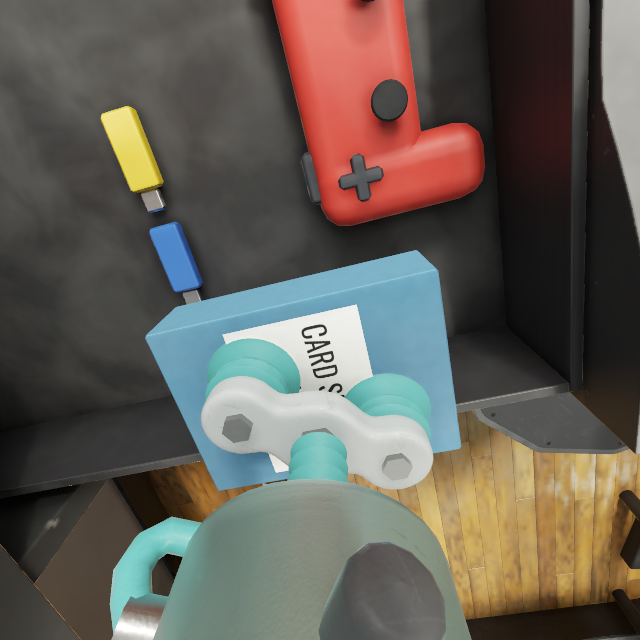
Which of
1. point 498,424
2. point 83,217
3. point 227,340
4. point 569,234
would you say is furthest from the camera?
point 498,424

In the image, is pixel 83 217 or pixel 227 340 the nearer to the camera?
pixel 227 340

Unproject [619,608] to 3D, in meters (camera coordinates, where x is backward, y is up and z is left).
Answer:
(-1.252, -0.976, -1.013)

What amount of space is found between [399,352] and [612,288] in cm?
8.8

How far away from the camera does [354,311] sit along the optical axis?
11.8 centimetres

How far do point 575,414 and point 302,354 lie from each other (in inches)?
29.30

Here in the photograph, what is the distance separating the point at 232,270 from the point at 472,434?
97.8 centimetres

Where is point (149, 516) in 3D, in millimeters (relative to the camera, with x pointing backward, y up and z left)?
(-1070, -568, 493)

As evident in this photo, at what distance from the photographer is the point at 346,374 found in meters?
0.127

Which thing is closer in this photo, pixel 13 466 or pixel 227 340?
pixel 227 340

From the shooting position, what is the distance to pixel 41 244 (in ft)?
0.735

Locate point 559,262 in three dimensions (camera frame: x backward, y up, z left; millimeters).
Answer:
(-160, 25, -104)

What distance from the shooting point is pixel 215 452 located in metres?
0.142

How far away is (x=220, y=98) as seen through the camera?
0.630ft

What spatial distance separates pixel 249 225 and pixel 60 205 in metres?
0.110

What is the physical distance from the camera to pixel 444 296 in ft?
0.758

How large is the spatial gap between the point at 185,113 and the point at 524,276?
19.9 cm

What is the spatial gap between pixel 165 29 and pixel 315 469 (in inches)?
8.42

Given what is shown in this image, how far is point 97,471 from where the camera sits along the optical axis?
0.667 ft

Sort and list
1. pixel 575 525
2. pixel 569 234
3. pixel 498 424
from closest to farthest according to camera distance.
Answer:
pixel 569 234 < pixel 498 424 < pixel 575 525

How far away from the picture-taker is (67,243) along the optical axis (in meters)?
0.223

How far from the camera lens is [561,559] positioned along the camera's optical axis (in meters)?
1.198

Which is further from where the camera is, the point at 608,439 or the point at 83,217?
the point at 608,439
